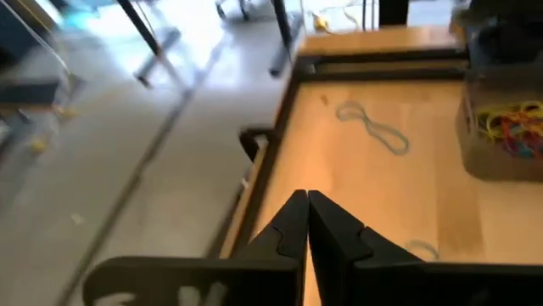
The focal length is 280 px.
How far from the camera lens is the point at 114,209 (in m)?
1.69

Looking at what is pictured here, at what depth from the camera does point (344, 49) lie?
1.918 ft

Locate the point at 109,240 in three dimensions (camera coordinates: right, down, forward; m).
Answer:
(-0.943, 0.481, 1.557)

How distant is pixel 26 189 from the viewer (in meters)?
2.04

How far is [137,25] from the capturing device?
249.8 centimetres

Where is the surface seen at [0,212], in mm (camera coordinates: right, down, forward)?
(-1973, 411, 1967)

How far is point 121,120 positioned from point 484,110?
7.944ft

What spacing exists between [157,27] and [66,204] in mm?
2208

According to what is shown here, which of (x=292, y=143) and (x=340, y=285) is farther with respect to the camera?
(x=292, y=143)

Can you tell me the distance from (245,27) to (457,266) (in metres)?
2.85

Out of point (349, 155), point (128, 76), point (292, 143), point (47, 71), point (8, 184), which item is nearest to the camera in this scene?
point (349, 155)

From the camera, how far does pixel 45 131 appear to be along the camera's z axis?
2462 millimetres

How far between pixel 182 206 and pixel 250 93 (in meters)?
0.94

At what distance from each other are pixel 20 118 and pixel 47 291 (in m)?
2.12

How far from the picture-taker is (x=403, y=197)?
377mm

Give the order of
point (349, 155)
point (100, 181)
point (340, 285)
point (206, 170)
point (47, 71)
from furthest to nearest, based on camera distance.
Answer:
point (47, 71)
point (100, 181)
point (206, 170)
point (349, 155)
point (340, 285)

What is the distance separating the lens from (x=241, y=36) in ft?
8.23

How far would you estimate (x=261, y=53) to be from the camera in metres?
2.26

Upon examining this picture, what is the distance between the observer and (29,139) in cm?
244.6

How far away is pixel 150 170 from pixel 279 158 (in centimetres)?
156.6

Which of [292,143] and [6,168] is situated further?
[6,168]

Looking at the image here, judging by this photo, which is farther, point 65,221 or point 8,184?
point 8,184

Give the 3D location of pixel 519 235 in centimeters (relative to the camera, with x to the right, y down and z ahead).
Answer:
(28.5, 9.2, 31.6)
